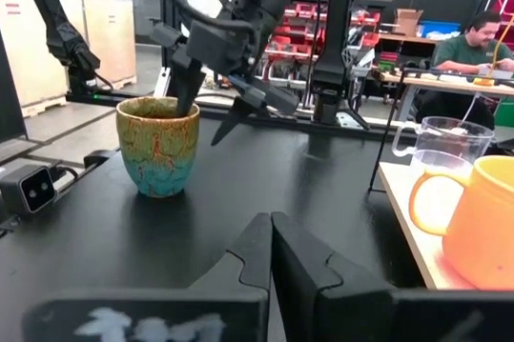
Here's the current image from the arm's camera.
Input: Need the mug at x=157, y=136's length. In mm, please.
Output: 133 millimeters.
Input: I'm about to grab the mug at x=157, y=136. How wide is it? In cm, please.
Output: 9.3 centimeters.
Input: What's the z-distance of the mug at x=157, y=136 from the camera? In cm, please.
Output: 35.2 centimeters.
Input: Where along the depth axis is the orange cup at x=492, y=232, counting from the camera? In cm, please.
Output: 22.0 centimeters.
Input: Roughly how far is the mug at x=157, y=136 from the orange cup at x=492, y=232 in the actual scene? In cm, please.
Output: 31.6 centimeters.
